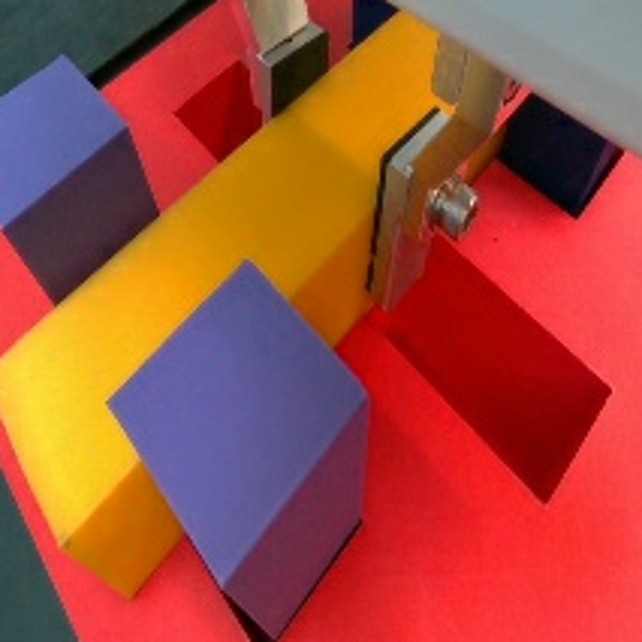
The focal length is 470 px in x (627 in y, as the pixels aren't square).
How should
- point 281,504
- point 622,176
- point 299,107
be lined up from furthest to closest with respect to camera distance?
point 622,176
point 299,107
point 281,504

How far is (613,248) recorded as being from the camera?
149mm

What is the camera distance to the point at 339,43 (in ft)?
0.648

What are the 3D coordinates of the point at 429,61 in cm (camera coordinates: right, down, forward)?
(3.3, -5.8, 14.2)

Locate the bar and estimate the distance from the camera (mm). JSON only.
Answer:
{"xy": [158, 305], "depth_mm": 104}

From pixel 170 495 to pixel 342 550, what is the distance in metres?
0.059

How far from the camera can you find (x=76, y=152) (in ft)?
0.327

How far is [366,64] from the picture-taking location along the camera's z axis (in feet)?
0.466

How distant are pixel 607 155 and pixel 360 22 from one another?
0.096 metres

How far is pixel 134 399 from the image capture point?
2.96 inches

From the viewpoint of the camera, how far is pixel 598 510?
0.118m

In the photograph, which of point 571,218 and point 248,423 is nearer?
point 248,423

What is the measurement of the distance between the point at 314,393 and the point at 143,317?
0.159 ft

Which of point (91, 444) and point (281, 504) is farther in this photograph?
point (91, 444)

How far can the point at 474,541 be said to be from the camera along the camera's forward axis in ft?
0.382

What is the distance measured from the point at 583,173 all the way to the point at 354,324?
0.078 meters

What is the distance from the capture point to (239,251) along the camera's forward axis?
0.111m

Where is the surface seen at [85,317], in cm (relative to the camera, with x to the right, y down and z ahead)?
(-5.2, 0.0, 10.3)
